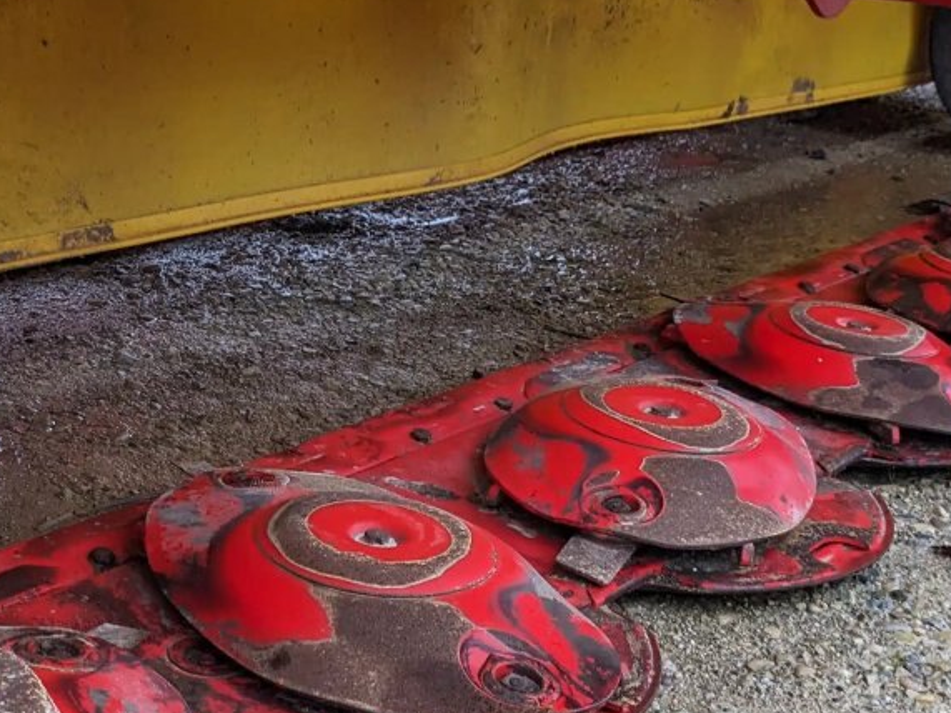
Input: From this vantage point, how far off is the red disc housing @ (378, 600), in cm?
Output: ~144.2 cm.
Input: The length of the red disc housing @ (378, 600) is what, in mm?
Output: ~347 mm.
